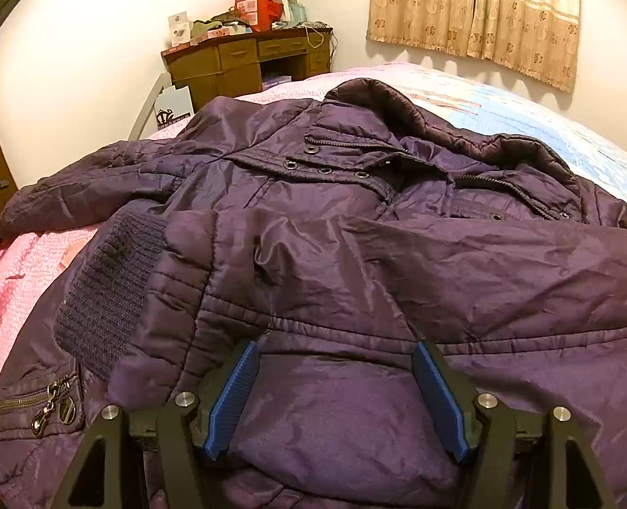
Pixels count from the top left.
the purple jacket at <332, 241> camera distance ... 12.1 centimetres
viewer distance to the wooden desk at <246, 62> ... 122.0 centimetres
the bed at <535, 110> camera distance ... 55.4 centimetres
